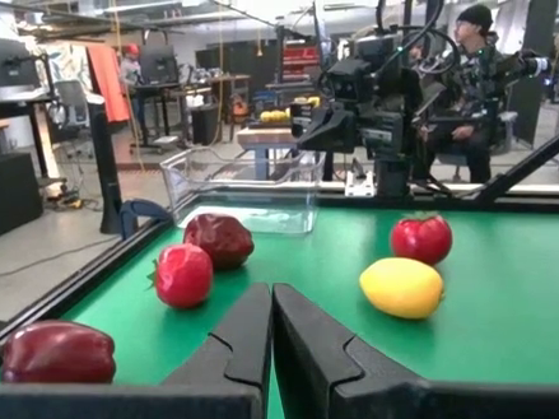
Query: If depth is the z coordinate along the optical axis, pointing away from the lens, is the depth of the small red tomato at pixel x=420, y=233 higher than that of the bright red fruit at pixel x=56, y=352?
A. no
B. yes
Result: B
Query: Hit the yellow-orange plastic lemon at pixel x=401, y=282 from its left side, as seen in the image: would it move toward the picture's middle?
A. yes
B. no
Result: B
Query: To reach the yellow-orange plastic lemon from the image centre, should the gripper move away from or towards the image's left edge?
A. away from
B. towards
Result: A
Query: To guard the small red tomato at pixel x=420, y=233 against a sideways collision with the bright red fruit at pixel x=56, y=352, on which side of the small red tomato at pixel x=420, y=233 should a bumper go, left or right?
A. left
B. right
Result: A
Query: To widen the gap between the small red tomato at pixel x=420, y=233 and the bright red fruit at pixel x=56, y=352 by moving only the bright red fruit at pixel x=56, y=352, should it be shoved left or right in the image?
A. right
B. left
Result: B
